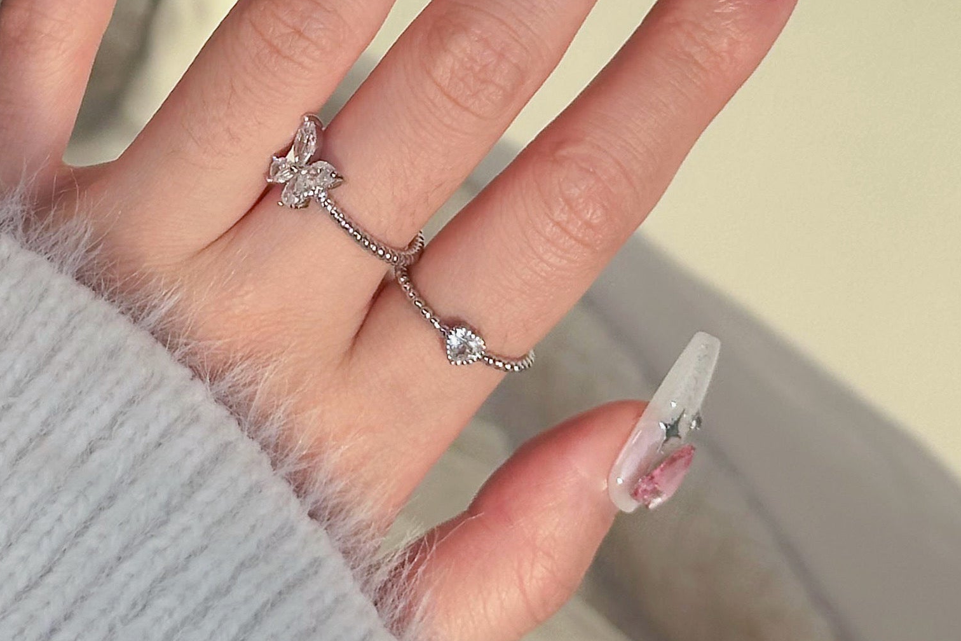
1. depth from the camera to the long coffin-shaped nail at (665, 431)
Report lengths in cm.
about 24.6 cm
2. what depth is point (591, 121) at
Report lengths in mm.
about 251 mm
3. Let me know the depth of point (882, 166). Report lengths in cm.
about 31.3 cm
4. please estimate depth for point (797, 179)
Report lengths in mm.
about 326 mm
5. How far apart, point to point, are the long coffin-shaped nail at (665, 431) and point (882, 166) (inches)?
about 3.4 in
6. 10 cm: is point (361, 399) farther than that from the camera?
yep
